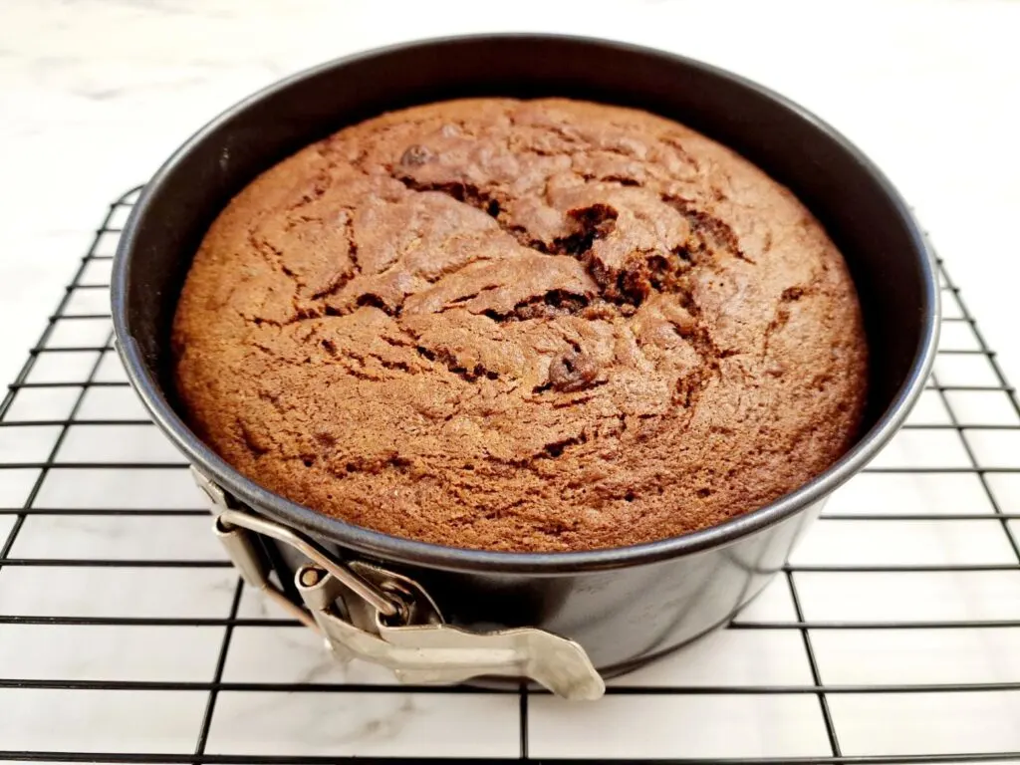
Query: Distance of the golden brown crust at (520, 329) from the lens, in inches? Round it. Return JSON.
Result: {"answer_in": 12}
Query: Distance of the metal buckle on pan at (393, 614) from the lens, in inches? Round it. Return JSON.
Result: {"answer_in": 11}
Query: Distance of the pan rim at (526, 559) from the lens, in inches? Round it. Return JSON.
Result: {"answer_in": 10}
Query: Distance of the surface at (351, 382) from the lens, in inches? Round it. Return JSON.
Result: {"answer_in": 12}
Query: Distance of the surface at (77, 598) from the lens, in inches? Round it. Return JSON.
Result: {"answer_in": 13}
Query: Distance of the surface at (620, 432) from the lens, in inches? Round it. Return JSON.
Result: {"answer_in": 11}
